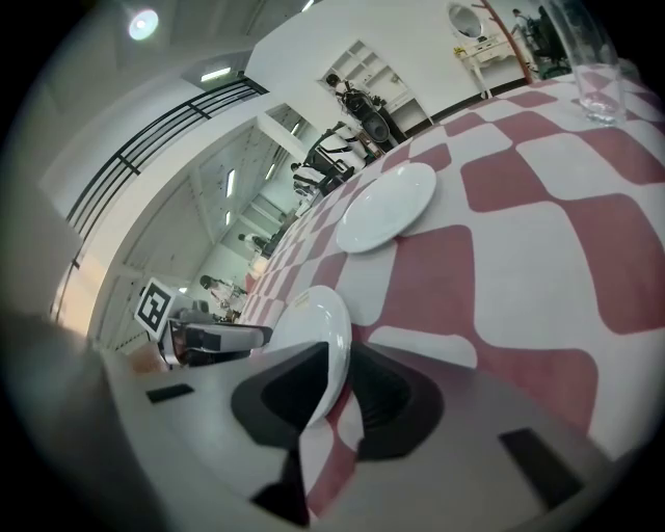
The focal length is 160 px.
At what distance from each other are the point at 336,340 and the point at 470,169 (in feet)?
0.69

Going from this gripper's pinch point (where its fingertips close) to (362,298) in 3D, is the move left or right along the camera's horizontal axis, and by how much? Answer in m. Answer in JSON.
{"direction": "right", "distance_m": 0.028}

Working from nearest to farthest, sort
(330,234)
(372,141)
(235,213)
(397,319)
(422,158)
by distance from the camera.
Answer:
(397,319), (422,158), (330,234), (372,141), (235,213)

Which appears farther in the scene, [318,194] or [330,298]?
[318,194]

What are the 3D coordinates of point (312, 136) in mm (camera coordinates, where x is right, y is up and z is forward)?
(-943, 4510, 4519)

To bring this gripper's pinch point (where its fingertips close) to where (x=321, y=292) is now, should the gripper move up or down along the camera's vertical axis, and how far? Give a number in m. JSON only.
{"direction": "up", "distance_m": 0.023}

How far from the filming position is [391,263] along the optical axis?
141 mm

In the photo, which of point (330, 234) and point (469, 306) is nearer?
point (469, 306)

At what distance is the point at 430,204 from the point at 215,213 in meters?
5.64

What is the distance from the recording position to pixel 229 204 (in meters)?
4.40

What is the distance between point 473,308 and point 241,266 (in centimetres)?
627.1

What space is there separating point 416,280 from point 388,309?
31 mm

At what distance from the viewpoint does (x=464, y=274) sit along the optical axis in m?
0.09

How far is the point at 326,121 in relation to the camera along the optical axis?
261.8 cm

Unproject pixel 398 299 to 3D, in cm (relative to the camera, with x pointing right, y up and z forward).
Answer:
(4.5, -2.6, 11.5)

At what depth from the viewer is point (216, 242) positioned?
4698 millimetres

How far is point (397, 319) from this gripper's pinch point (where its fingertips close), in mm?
51

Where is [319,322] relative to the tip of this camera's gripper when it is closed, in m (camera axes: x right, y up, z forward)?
(-0.014, -0.007, 0.053)

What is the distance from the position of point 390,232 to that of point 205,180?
13.593 ft

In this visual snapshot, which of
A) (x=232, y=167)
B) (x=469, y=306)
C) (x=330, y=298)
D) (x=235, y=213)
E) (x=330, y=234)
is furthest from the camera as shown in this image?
(x=235, y=213)

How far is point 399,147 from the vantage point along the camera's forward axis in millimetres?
289

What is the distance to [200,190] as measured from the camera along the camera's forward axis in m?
2.37

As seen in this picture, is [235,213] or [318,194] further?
[235,213]

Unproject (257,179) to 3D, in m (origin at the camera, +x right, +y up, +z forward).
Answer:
(-2.949, 3.118, 4.841)

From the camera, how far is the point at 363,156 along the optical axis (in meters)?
2.56

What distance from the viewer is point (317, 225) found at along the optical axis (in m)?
0.39

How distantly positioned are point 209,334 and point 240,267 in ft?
19.94
